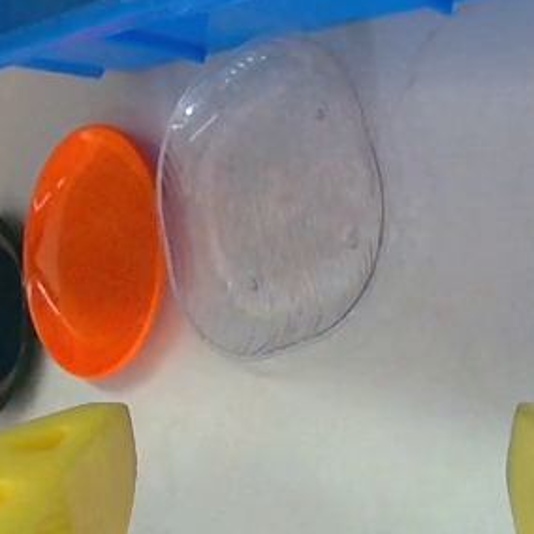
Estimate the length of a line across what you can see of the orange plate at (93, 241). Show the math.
Actual span ≈ 14.7 cm
Edges: (94, 126), (94, 376)
Span in the image = 376 − 126 = 250 px
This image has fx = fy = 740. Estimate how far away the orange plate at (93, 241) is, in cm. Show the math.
Distance = focal length × actual span / span in the image = 740 × 14.7 / 250 = 43.5 cm
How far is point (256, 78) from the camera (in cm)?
37.6
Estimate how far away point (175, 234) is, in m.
0.395
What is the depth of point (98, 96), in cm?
47.5
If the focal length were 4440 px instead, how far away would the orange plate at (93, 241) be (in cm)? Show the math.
Distance = focal length × actual span / span in the image = 4440 × 14.7 / 250 = 261.1 cm
